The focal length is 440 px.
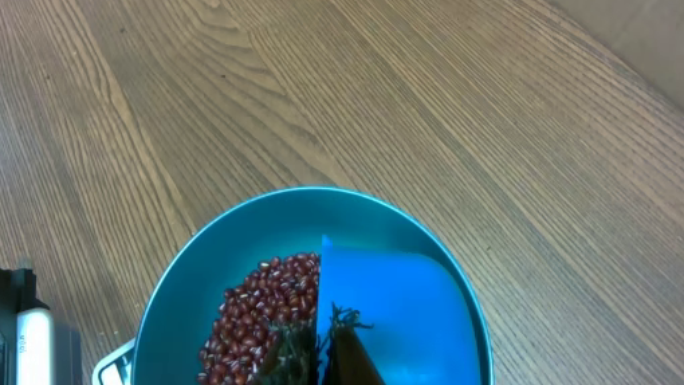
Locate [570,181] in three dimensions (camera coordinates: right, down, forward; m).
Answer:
(0.173, -0.008, 0.334)

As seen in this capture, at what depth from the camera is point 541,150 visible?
0.345 meters

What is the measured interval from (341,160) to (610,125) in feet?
0.711

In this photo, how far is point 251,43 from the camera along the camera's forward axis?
40.3 centimetres

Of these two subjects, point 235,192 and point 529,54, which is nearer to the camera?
point 235,192

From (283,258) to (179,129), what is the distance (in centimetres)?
17.3

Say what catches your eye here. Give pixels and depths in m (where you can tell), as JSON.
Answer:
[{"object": "beans", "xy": [254, 327], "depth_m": 0.252}, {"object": "scoop", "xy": [400, 314]}, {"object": "bowl", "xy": [179, 307], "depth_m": 0.233}]

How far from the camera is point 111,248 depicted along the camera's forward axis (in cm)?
33.4

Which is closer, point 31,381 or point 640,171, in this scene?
point 31,381

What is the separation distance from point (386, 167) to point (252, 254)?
0.136 meters

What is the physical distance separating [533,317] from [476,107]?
168 millimetres

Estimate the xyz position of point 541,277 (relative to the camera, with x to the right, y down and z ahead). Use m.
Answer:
(0.139, 0.059, 0.309)

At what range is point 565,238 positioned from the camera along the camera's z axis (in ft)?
1.043

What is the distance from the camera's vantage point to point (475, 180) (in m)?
0.339

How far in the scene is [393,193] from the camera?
33.8cm

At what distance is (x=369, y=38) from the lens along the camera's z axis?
39.8 centimetres

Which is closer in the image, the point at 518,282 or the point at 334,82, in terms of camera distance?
the point at 518,282

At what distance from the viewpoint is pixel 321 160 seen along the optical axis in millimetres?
353
